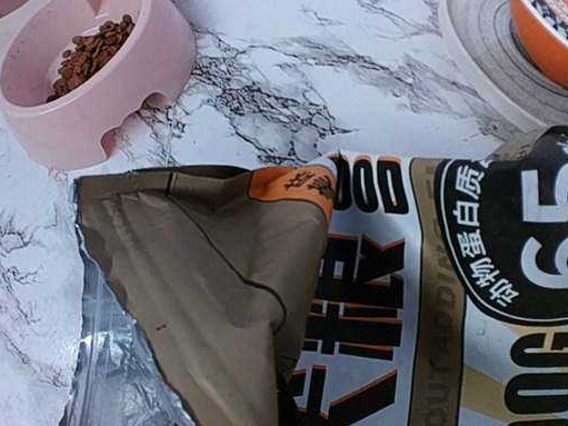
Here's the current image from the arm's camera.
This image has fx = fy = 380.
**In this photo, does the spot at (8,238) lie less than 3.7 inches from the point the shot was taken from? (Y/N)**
N

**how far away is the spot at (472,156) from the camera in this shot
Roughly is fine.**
approx. 8 inches

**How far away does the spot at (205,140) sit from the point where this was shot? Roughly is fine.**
approx. 9 inches

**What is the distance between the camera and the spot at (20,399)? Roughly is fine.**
approx. 7 inches

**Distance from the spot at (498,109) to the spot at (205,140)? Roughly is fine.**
approx. 7 inches

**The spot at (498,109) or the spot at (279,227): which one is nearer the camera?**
the spot at (279,227)

